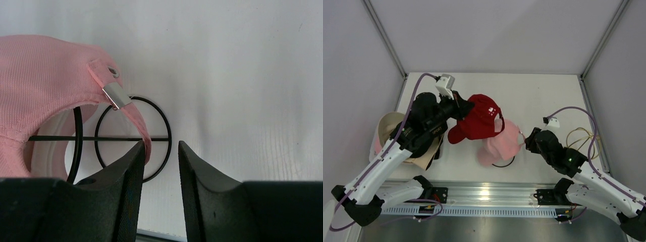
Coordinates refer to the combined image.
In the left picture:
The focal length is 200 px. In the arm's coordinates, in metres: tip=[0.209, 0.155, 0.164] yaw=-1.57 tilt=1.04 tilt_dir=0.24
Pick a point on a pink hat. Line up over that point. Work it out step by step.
Pink hat: at (45, 86)
Going straight down, the gripper lands at: (200, 141)
Error right in the picture ≈ -0.063 m
Error up in the picture ≈ 0.039 m
Picture right, in the arm's axes = (cos(yaw), sin(yaw)) = (cos(-1.57), sin(-1.57)) = (0.001, -1.000)
Picture up, in the arm's axes = (-sin(yaw), cos(yaw)) = (1.000, 0.001)
Move = error right · picture right + error up · picture up = -0.063 · (0.001, -1.000) + 0.039 · (1.000, 0.001) = (0.039, 0.063) m
Goal = tip + move = (0.209, 0.155) + (0.039, 0.063) = (0.248, 0.218) m
Distance to move = √(0.039² + 0.063²) = 0.074 m
Lined up before moving (within 0.02 m)? 0.074 ≥ 0.02, so no
